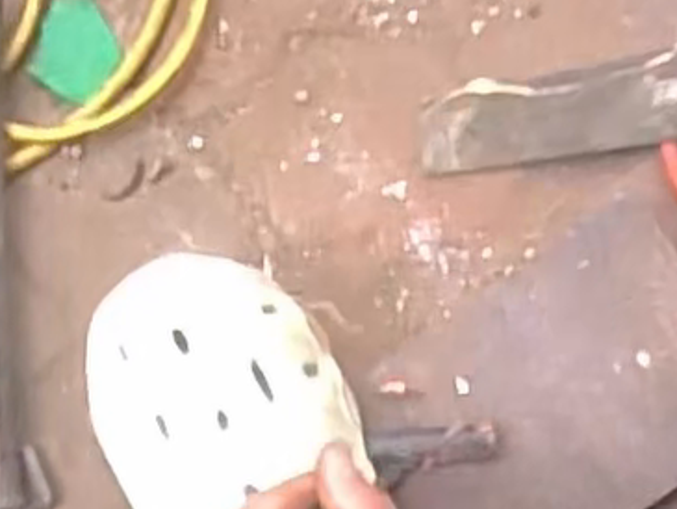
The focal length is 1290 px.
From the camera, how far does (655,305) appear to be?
540mm

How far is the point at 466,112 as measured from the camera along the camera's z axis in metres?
0.61

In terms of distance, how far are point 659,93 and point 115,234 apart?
0.28 meters

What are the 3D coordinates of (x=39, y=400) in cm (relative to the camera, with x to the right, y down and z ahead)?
(-15.4, 7.5, 67.0)

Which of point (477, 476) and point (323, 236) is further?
point (323, 236)

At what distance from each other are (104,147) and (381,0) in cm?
15.8

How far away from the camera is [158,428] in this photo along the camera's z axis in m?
0.54

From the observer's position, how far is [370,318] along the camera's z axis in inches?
25.08

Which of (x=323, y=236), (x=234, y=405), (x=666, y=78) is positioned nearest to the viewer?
(x=234, y=405)

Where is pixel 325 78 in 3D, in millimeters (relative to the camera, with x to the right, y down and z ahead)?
(-6, -86, 639)

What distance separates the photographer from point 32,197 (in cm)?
66.4

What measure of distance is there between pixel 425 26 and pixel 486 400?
0.615ft

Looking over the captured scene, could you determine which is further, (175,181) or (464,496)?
(175,181)

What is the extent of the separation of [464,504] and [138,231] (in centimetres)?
22.1

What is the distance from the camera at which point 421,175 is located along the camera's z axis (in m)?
0.62

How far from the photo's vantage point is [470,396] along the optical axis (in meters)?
0.56

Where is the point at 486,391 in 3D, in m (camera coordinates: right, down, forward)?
(0.065, 0.059, 0.558)

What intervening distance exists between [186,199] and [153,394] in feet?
0.47

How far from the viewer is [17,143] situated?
2.182 ft

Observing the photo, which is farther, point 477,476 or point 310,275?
point 310,275

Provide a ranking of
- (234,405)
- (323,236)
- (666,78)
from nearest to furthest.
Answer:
(234,405), (666,78), (323,236)

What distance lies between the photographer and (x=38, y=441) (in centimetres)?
67.0

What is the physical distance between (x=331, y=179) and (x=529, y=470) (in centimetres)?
17.9
